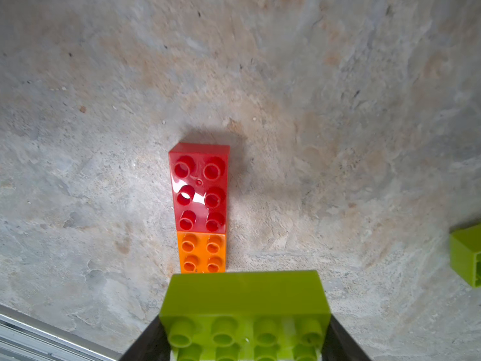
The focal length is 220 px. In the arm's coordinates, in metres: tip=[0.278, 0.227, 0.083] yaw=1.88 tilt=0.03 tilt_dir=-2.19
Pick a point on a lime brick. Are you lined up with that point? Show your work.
Lime brick: pixel (257, 316)
Spot straight below the gripper: (242, 322)
Error right in the picture ≈ 0.005 m
Error up in the picture ≈ 0.017 m
Picture right, in the arm's axes = (cos(yaw), sin(yaw)) = (cos(1.88), sin(1.88)) = (-0.304, 0.953)
Picture up, in the arm's axes = (-sin(yaw), cos(yaw)) = (-0.953, -0.304)
Move = error right * picture right + error up * picture up = 0.005 * (-0.304, 0.953) + 0.017 * (-0.953, -0.304) = (-0.018, 0.000) m
Goal = tip + move = (0.278, 0.227) + (-0.018, 0.000) = (0.260, 0.227) m
Length of the move = sqrt((-0.018)^2 + 0.000^2) = 0.018 m
Lined up (within 0.02 m)? 0.018 < 0.02, so yes
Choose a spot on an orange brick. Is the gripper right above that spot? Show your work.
Orange brick: pixel (202, 248)
Spot straight below the gripper: (242, 322)
Error right in the picture ≈ -0.028 m
Error up in the picture ≈ -0.003 m
Picture right, in the arm's axes = (cos(yaw), sin(yaw)) = (cos(1.88), sin(1.88)) = (-0.304, 0.953)
Picture up, in the arm's axes = (-sin(yaw), cos(yaw)) = (-0.953, -0.304)
Move = error right * picture right + error up * picture up = -0.028 * (-0.304, 0.953) + (-0.003) * (-0.953, -0.304) = (0.011, -0.026) m
Goal = tip + move = (0.278, 0.227) + (0.011, -0.026) = (0.289, 0.201) m
Length of the move = sqrt(0.011^2 + (-0.026)^2) = 0.028 m
Lined up (within 0.02 m)? 0.028 >= 0.02, so no
